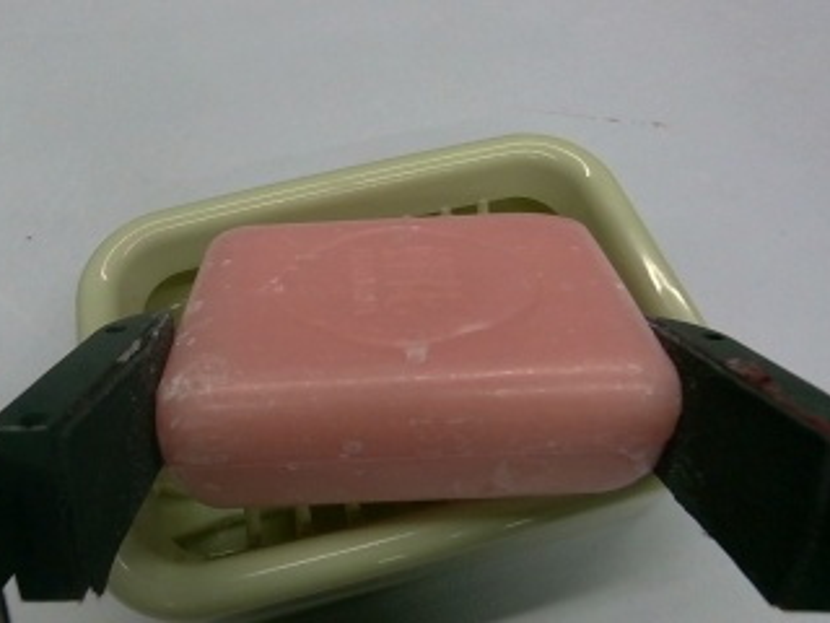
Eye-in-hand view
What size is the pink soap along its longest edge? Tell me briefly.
About 6.8 centimetres, I think.
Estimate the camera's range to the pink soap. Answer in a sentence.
That's 7.6 centimetres.
